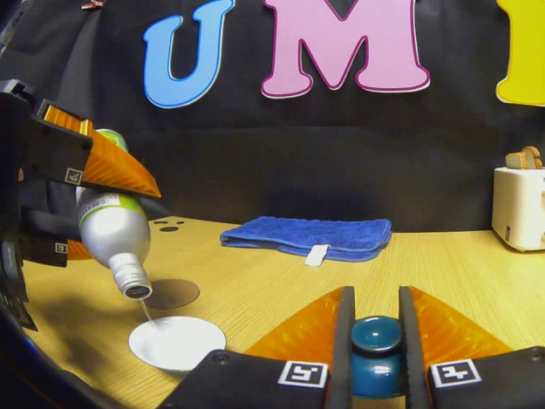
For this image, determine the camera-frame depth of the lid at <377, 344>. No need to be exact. 10 centimeters
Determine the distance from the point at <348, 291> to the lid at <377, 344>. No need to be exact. 5 centimeters
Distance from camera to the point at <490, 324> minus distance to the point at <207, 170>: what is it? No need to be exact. -57 centimeters
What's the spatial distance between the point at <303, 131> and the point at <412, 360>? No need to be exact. 60 centimeters
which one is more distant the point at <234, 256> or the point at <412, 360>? the point at <234, 256>
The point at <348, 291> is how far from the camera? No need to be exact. 14 centimeters
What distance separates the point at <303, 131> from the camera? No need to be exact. 62 centimeters
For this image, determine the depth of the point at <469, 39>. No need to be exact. 38 centimeters
